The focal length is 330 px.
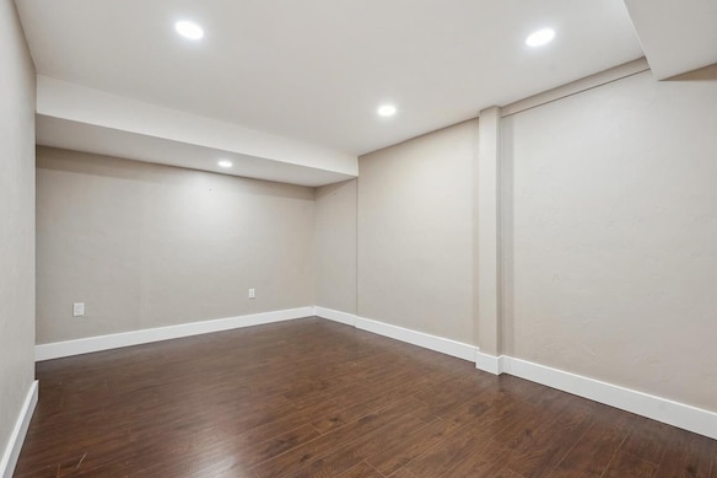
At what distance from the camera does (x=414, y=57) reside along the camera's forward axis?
2.36 metres

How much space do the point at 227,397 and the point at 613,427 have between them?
9.03ft

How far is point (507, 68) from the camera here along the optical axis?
2.53 meters

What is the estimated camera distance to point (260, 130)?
3.76 meters

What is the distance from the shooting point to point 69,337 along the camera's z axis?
11.3 feet

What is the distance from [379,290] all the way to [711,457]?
10.3 feet

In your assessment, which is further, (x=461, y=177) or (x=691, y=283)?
(x=461, y=177)

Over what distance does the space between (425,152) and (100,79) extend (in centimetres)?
321

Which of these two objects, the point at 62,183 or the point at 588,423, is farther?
the point at 62,183

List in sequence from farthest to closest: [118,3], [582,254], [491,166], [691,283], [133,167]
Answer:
[133,167] → [491,166] → [582,254] → [691,283] → [118,3]

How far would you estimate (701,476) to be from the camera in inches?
72.9

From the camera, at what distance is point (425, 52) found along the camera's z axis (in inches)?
90.4

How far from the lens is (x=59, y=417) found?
87.8 inches

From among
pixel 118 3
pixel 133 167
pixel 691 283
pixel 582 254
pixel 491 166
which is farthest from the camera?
pixel 133 167

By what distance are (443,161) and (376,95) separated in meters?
1.24

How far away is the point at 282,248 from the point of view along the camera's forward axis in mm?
5316

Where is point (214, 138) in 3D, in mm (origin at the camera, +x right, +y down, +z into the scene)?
(-1527, -1065, 3417)

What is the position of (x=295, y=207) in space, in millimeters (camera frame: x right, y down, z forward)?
(-1061, -535, 5460)

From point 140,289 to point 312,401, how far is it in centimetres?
274

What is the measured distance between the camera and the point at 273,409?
2422 mm

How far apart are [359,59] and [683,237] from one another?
2.53 meters

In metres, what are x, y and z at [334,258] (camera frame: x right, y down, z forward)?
(-0.40, 0.31, 5.36)

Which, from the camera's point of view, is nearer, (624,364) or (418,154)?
(624,364)
